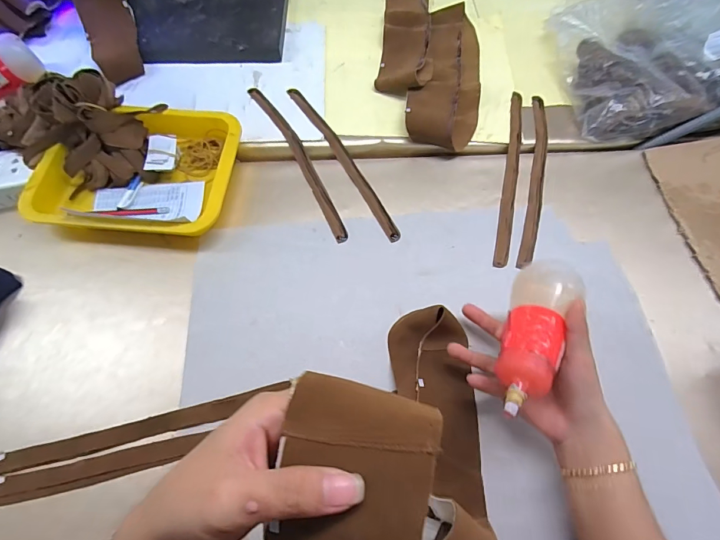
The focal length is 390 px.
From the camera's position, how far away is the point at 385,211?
52.5cm

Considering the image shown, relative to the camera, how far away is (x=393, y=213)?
1.720ft

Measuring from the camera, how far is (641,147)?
586mm

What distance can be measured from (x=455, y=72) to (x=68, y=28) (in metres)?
0.69

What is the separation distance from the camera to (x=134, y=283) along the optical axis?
0.48 metres

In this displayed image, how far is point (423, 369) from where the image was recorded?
40.4 cm

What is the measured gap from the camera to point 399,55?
2.160ft

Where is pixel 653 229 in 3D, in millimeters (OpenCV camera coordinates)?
(390, -54, 517)

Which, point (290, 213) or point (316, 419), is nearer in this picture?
point (316, 419)

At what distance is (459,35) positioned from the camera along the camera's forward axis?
69.2cm

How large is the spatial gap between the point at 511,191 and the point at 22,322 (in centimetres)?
64.5

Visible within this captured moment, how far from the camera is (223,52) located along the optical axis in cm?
64.5

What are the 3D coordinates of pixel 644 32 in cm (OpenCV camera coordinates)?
(45.1, -37.6, 61.9)

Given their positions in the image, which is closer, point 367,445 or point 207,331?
point 367,445

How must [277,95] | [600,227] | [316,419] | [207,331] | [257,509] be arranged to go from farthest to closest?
[277,95], [600,227], [207,331], [316,419], [257,509]

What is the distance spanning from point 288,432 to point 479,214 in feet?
1.38

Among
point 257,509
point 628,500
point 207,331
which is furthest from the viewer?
point 207,331

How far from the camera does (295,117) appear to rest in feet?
1.95

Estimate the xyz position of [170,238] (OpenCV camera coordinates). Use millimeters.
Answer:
(-249, -41, 506)

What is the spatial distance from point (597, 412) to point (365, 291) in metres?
0.26

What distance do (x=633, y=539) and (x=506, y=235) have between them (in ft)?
1.08

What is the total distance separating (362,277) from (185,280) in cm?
22.2

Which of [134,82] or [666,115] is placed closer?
[666,115]
